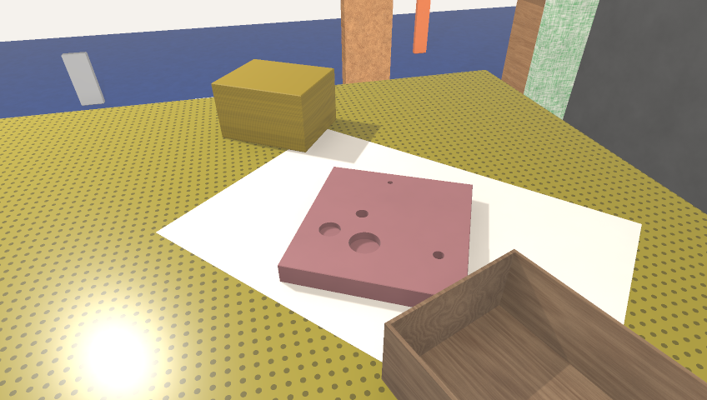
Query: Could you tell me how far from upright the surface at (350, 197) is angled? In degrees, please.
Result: 90 deg
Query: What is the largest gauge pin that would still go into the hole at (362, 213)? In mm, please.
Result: 12 mm
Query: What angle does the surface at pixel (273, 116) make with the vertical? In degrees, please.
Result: 0 deg
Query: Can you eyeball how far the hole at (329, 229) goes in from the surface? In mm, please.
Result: 5 mm
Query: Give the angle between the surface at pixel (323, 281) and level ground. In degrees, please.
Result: 90 deg
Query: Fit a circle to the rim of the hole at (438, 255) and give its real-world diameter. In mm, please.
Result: 9 mm
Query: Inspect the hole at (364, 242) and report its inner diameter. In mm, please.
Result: 26 mm
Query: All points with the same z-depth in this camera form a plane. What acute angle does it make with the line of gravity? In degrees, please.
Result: 36 deg
